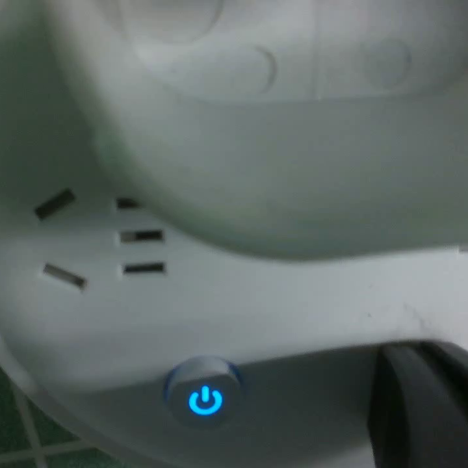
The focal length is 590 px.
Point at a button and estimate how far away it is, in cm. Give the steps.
Position in the image: (203, 392)
Endpoints: (166, 400), (240, 385)
Apparent span = √((240 - 166)² + (400 - 385)²) = 76 px
Real span ≈ 1.5 cm
Distance from the camera = focal length · real span / apparent span = 590 · 1.5 / 76 = 11.6 cm
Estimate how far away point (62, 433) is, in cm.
15.6
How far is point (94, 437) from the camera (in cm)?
12.2
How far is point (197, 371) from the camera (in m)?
0.112
